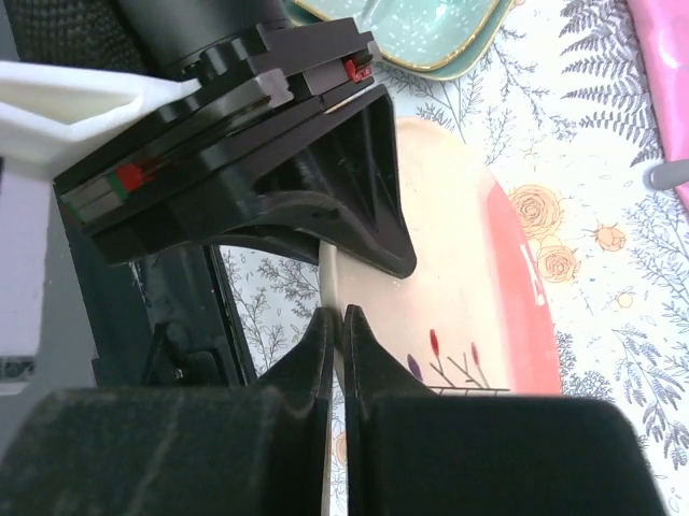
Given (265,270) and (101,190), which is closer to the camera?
(101,190)

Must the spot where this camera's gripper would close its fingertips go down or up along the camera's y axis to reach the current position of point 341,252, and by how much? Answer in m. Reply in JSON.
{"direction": "up", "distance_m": 0.023}

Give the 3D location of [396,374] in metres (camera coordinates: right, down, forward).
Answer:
(0.010, 0.023, 0.086)

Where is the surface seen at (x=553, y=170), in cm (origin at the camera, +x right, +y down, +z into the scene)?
(14.8, -6.6, 29.8)

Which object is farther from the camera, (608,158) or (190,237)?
(608,158)

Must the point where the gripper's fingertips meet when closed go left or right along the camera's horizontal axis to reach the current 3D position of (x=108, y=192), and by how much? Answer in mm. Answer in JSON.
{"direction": "left", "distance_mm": 57}

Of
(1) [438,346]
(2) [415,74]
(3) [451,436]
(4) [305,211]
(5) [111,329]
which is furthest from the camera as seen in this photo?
(5) [111,329]

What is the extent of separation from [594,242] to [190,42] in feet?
0.954

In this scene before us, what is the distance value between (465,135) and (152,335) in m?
0.295

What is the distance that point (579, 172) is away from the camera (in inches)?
11.63

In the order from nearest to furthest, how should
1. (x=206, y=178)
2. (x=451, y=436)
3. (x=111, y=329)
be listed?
(x=451, y=436), (x=206, y=178), (x=111, y=329)

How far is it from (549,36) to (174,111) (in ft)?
0.995

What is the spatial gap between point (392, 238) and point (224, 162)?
9.5 centimetres

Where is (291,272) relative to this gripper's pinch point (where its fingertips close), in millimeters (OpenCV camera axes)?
(-40, -12, 181)

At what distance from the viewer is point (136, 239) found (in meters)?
0.111

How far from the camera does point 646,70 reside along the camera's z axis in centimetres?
28.0

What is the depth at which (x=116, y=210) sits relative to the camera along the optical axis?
106 millimetres

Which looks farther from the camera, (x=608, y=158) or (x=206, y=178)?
(x=608, y=158)

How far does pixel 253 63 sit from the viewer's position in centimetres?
8.6

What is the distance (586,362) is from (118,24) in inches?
12.86

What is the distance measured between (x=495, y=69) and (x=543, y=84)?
1.37 inches

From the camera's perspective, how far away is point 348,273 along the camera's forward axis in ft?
0.514

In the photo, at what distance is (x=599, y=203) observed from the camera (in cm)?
29.4

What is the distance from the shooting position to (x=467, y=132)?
30.7 cm

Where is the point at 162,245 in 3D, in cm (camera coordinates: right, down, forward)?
(-4.8, -0.5, 11.1)

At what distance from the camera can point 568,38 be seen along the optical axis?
29.4cm

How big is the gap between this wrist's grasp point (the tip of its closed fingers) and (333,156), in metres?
0.057
